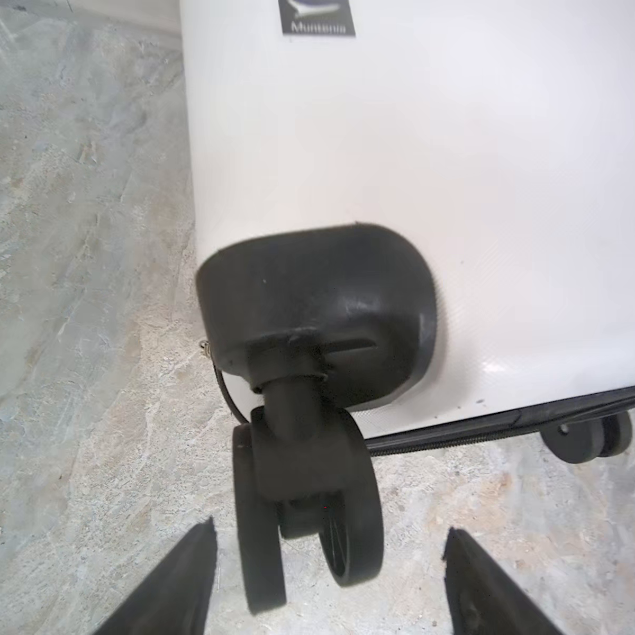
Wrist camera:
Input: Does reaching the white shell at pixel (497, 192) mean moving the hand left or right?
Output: Confirmed: right.
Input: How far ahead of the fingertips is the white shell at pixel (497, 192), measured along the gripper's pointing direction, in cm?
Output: About 7 centimetres, forward only.
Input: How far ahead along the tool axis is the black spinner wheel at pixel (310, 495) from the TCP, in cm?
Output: The black spinner wheel at pixel (310, 495): 1 centimetre.
